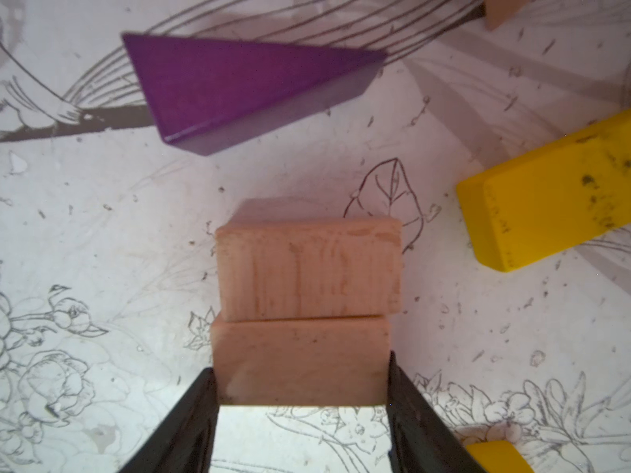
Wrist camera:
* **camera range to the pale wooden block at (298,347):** 8.9 cm.
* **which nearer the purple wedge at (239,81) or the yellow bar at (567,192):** The purple wedge.
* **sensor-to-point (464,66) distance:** 9.3 cm.
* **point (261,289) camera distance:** 8.6 cm.
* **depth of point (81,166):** 9.0 cm.
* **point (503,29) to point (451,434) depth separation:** 2.4 cm.
